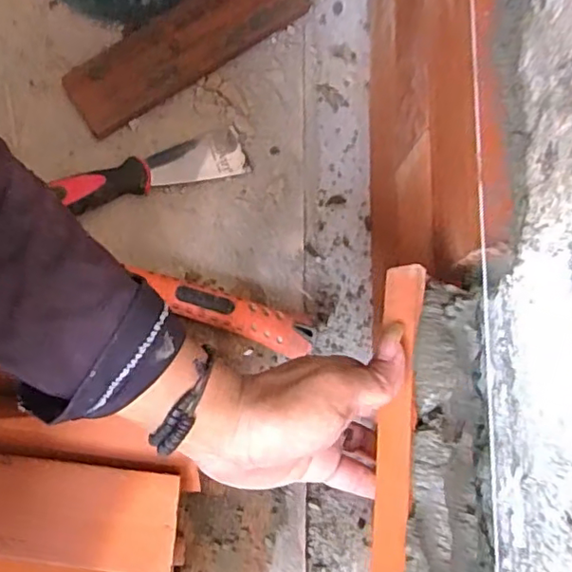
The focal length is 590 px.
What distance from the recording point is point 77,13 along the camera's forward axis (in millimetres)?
553

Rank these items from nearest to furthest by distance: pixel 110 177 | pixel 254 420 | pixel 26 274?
1. pixel 26 274
2. pixel 254 420
3. pixel 110 177

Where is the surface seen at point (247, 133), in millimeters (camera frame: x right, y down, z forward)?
(-41, -136, 543)

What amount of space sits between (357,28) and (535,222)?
33.6 centimetres

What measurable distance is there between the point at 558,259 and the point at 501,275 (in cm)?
4.8

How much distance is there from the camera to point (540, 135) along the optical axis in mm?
354

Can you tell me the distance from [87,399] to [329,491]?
0.858 ft

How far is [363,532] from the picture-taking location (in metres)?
0.47

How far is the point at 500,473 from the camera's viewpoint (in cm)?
36.0

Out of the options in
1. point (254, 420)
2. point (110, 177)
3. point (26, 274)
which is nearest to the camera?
point (26, 274)

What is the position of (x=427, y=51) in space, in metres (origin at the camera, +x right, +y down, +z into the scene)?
(0.092, -0.163, 0.458)

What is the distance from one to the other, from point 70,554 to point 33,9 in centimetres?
49.6

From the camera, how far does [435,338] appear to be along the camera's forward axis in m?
0.33

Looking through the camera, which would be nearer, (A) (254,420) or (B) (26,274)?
(B) (26,274)

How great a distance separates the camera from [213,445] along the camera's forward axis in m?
0.29

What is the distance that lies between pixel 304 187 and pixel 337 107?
9.0 cm

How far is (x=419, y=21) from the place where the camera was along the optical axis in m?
0.49

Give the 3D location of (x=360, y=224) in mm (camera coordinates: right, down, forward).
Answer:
(59, -52, 549)

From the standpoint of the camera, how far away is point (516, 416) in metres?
0.36

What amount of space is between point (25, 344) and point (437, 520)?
0.22 m

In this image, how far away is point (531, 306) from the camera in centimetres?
35.5
